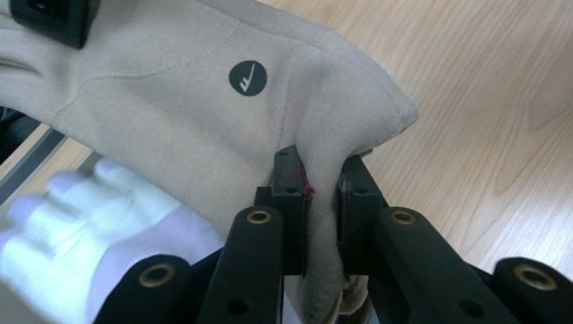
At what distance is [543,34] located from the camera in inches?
9.59

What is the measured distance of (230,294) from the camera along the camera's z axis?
4.9 cm

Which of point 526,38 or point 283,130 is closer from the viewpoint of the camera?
point 283,130

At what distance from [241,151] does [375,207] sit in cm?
5.9

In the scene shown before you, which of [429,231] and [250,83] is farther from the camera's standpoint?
[250,83]

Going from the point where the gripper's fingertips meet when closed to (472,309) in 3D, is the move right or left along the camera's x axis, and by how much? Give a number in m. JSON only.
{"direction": "right", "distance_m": 0.020}

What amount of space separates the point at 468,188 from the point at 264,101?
0.175m

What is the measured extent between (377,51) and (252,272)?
0.912 ft

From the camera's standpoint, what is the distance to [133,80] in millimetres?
120

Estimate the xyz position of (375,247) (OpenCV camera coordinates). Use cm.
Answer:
(2.1, 2.0, 7.0)

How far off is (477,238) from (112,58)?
0.236m

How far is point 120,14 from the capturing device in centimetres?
12.4

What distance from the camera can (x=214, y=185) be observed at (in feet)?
0.364

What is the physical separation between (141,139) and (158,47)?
1.55 inches

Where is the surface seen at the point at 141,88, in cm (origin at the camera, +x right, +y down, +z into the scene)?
(-6.0, -3.0, 12.0)

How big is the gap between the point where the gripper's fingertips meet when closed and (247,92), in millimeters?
45

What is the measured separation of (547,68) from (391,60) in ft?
0.392

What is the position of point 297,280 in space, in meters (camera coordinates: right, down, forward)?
(0.003, 0.035, 0.088)

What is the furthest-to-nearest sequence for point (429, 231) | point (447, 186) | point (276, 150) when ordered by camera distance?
point (447, 186), point (276, 150), point (429, 231)

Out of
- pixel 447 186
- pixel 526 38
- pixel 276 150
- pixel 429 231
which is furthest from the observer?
pixel 526 38

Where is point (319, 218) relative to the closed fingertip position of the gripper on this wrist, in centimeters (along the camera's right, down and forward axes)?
(0.0, 0.9, -2.5)

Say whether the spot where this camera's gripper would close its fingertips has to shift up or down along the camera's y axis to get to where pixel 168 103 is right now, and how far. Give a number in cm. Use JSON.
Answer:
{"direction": "up", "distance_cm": 3.2}

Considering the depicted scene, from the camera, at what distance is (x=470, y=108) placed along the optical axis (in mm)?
235

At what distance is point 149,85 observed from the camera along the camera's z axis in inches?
4.72

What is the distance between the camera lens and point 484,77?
243mm

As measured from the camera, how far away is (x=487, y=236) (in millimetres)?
197
